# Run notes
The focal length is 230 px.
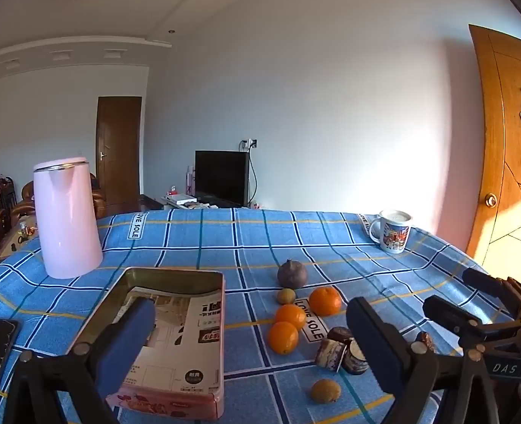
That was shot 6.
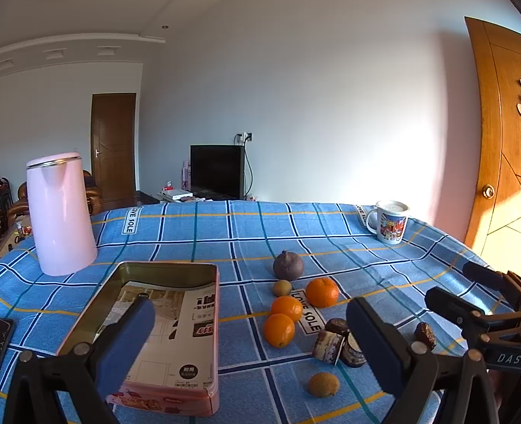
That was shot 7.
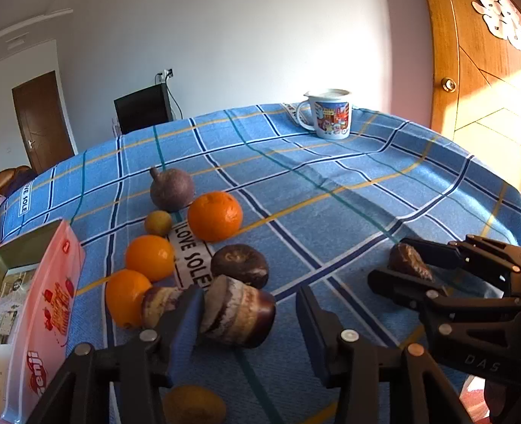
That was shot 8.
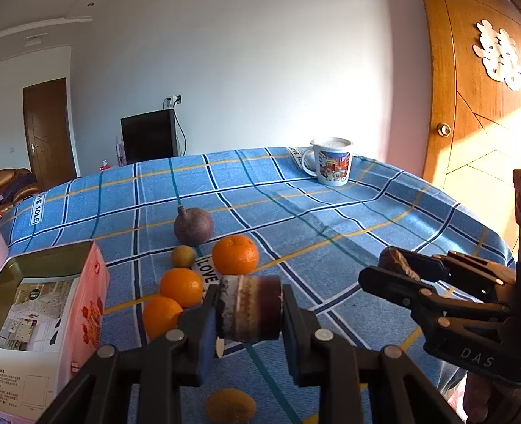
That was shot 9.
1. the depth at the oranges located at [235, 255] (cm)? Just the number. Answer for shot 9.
21.7
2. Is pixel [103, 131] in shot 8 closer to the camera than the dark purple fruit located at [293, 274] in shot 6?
No
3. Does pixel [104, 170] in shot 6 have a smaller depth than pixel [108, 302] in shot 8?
No
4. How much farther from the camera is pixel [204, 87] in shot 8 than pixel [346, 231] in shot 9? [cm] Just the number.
106.5
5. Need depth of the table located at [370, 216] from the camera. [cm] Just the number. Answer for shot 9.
36.6
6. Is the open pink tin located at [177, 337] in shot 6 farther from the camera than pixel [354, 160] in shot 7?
No
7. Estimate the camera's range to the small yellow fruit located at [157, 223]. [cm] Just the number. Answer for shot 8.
19.8
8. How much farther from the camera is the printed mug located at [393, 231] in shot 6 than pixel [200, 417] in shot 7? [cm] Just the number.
39.1
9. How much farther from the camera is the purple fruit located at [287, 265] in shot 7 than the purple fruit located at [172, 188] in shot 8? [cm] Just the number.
12.4
